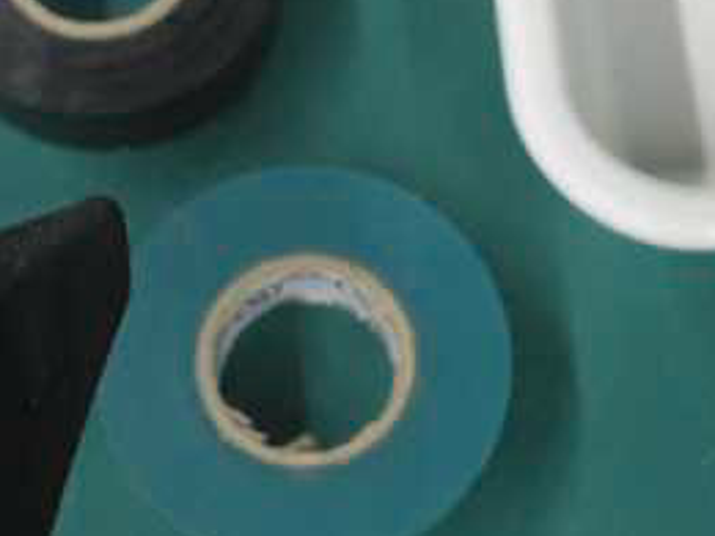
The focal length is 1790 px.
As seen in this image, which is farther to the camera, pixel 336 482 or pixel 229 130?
pixel 229 130

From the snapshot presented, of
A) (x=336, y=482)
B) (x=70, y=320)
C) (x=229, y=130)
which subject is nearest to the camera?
(x=70, y=320)

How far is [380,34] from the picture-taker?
0.341 m

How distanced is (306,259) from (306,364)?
0.020 m

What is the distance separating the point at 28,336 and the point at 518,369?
0.647 feet

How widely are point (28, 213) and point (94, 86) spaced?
0.028 meters

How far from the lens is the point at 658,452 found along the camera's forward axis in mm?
318

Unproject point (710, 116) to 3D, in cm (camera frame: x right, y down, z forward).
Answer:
(6.7, -2.9, 33.7)

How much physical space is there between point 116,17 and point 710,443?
0.448 ft

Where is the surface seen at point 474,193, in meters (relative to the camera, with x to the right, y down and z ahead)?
(0.022, -0.014, 0.332)

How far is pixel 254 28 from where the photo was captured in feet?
1.056

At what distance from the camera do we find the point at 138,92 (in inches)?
12.51

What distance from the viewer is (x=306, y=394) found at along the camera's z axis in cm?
31.9

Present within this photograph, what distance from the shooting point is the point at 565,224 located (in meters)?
0.330

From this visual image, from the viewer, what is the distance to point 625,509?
0.315 m

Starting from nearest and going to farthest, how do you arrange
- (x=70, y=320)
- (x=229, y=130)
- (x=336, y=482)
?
(x=70, y=320) < (x=336, y=482) < (x=229, y=130)

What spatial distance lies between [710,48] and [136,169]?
0.112 m

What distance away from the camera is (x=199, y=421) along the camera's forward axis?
0.303 m

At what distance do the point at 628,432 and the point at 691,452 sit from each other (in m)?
0.012

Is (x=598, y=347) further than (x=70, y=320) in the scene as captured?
Yes

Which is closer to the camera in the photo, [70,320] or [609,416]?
[70,320]

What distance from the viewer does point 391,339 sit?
311 mm

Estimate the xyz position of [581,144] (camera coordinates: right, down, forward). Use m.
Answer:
(0.037, -0.020, 0.293)
